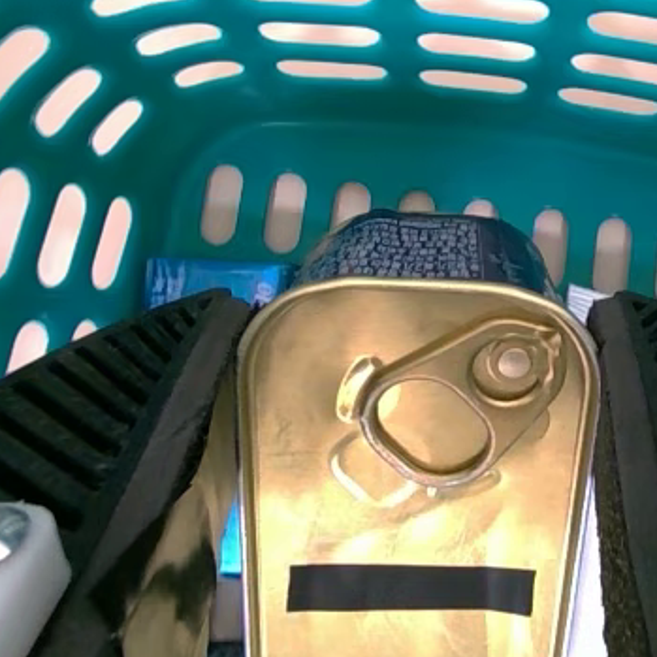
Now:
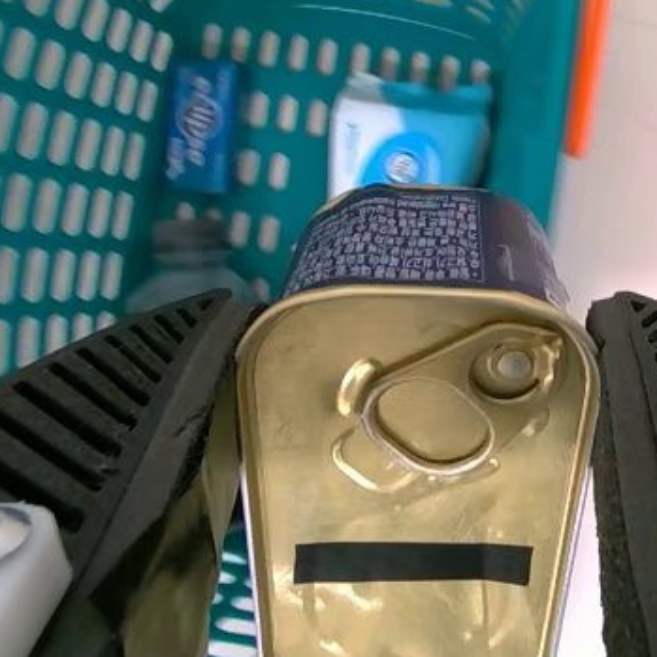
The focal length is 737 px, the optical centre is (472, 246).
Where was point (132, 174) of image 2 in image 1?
hidden
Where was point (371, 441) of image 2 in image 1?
moved
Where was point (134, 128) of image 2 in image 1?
hidden
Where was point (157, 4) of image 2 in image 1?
[102, 140]
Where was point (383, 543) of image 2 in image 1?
moved
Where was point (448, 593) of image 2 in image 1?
moved
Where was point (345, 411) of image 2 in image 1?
moved
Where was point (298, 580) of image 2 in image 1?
moved
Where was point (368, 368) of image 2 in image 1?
moved
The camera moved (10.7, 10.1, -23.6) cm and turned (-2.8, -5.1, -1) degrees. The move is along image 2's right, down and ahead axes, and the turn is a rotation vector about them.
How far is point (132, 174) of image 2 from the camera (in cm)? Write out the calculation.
Match in image 1: hidden, so can't triangulate
Depth by eye ≈ 40.9 cm
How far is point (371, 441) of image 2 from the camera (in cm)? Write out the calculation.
Match in image 1: it moved, so can't triangulate
Depth by eye ≈ 11.2 cm
